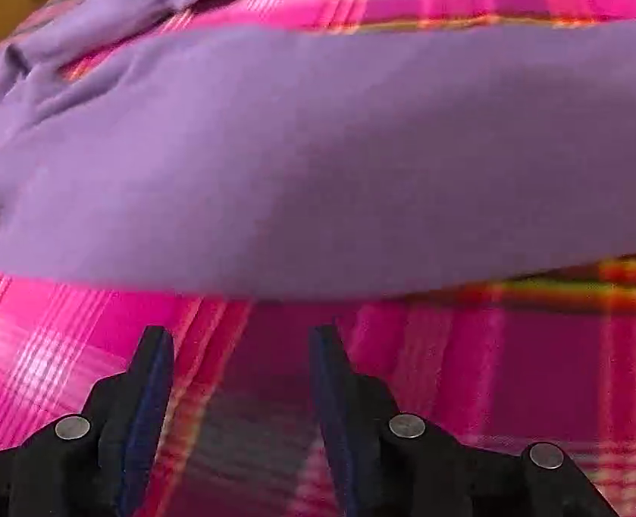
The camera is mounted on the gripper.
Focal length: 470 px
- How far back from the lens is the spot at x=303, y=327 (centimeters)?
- 14.6 cm
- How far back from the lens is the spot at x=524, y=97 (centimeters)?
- 17.1 cm
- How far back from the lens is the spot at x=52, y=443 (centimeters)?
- 6.9 cm
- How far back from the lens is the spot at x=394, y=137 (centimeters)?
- 17.7 cm
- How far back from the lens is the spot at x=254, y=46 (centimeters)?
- 22.8 cm
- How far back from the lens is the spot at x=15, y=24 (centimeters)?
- 104.2 cm
